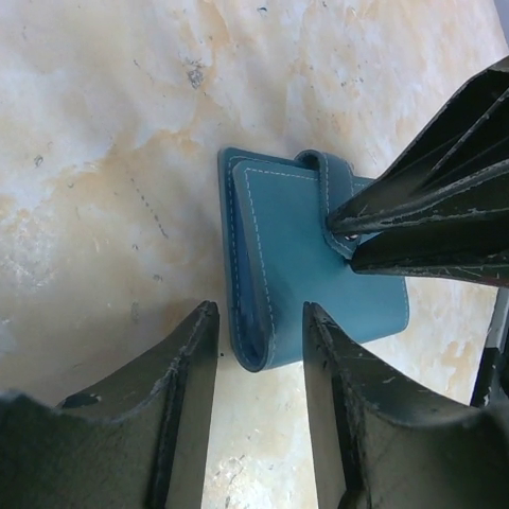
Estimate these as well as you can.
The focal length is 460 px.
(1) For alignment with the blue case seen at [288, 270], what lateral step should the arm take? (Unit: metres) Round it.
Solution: 0.01 meters right.
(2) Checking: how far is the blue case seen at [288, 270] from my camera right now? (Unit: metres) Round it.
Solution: 0.17 meters.
